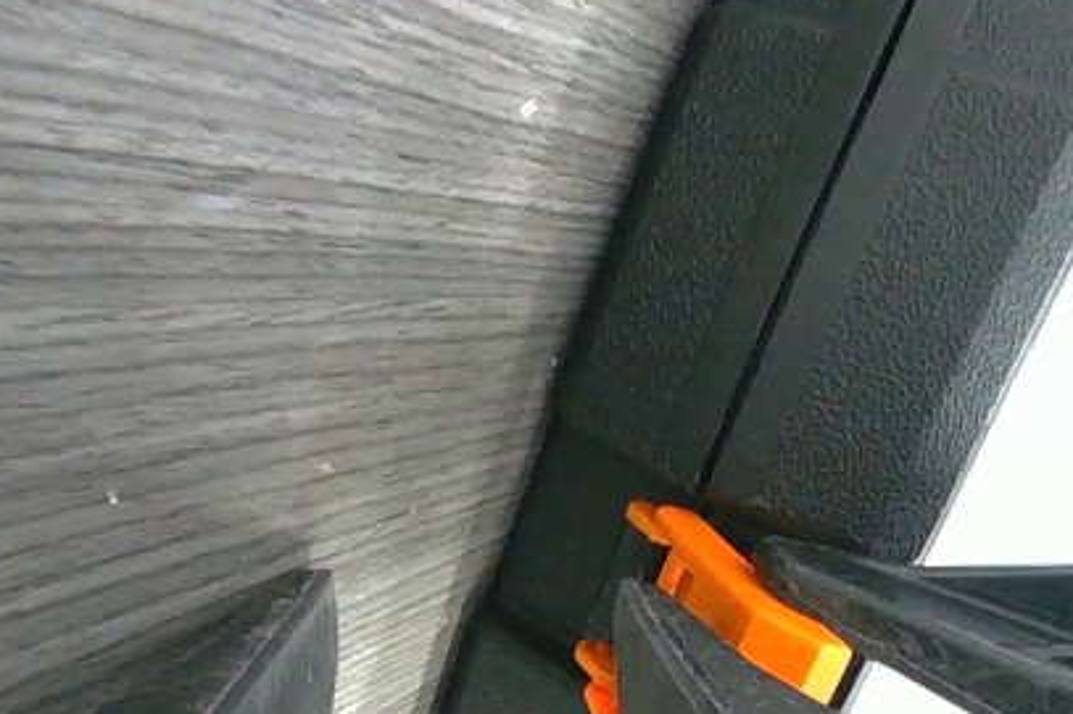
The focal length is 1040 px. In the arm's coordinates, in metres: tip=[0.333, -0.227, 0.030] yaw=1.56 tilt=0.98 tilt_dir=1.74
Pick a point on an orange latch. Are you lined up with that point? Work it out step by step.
Orange latch: at (707, 575)
Where the gripper would land if lowered straight down: (365, 538)
Error right in the picture ≈ 0.024 m
Error up in the picture ≈ -0.001 m
Picture right, in the arm's axes = (cos(yaw), sin(yaw)) = (cos(1.56), sin(1.56)) = (0.011, 1.000)
Picture up, in the arm's axes = (-sin(yaw), cos(yaw)) = (-1.000, 0.011)
Move = error right × picture right + error up × picture up = 0.024 × (0.011, 1.000) + (-0.001) × (-1.000, 0.011) = (0.001, 0.024) m
New position = tip + move = (0.333, -0.227) + (0.001, 0.024) = (0.334, -0.203) m
Length of the move = √(0.001² + 0.024²) = 0.024 m
Lined up (within 0.02 m)? 0.024 ≥ 0.02, so no
